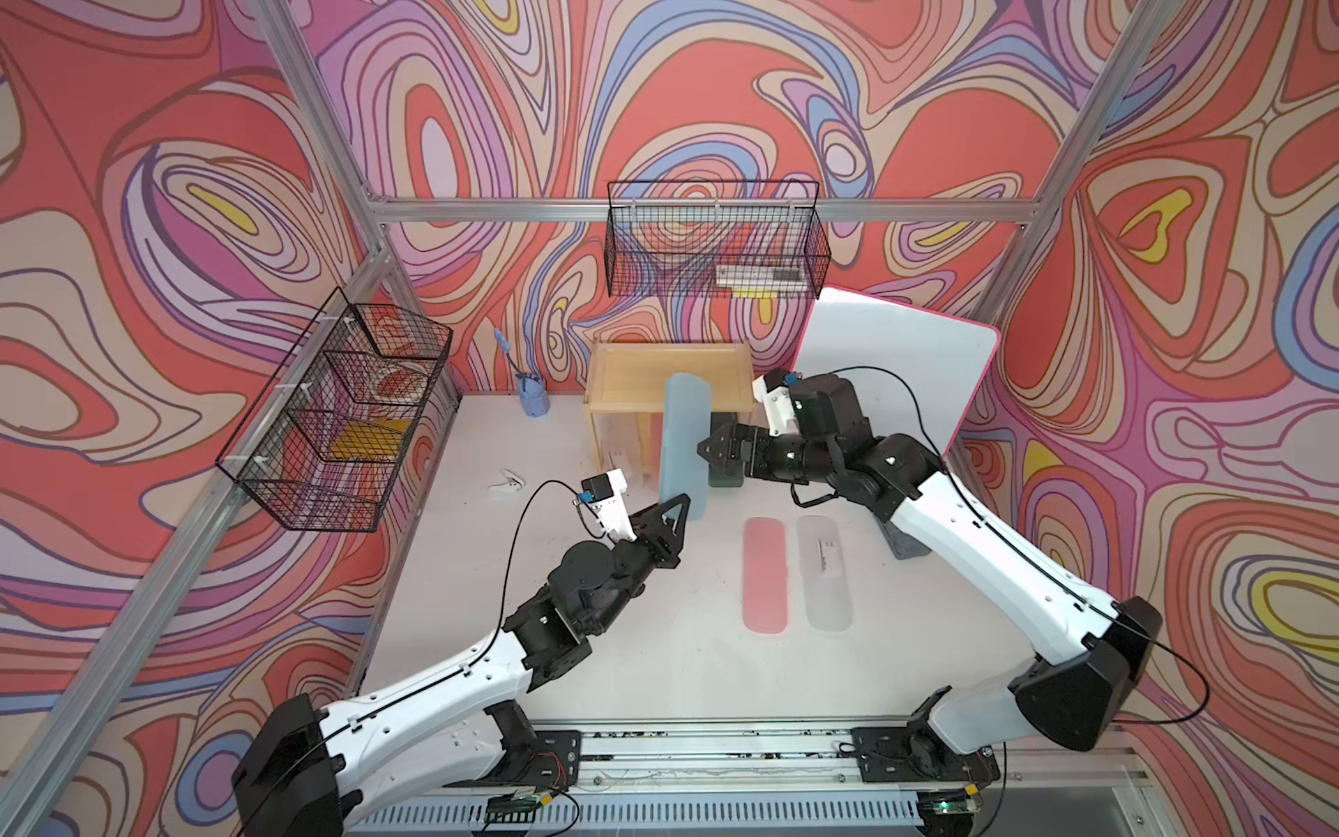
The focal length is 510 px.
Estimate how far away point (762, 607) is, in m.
0.891
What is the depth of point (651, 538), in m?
0.612
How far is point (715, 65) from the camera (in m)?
0.777
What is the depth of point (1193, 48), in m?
0.665
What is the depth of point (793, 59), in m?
0.781
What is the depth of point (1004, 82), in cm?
79.1
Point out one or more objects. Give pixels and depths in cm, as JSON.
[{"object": "clear pencil case top", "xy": [826, 584], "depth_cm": 92.4}, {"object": "green circuit board", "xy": [520, 805], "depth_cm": 71.4}, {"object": "blue pen cup", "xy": [534, 390], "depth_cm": 113.0}, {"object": "small white clip", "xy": [509, 489], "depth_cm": 104.1}, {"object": "aluminium base rail", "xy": [534, 777], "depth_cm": 72.8}, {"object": "yellow item in basket", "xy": [372, 441], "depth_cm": 73.2}]
